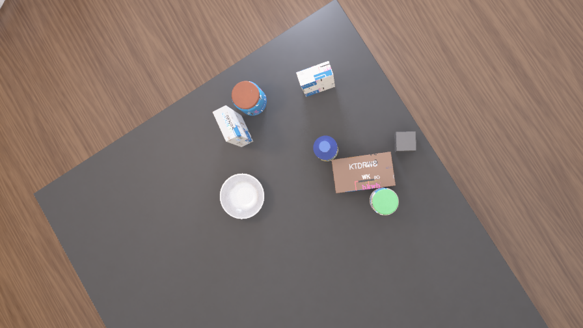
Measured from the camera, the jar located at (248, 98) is 1.39 m away.
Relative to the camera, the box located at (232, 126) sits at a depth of 1.32 m.
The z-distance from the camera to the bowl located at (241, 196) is 1.50 m.
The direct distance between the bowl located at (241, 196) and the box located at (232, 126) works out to 0.27 m.
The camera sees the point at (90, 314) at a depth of 2.32 m.
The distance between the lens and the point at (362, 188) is 1.41 m.
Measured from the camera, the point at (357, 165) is 1.42 m away.
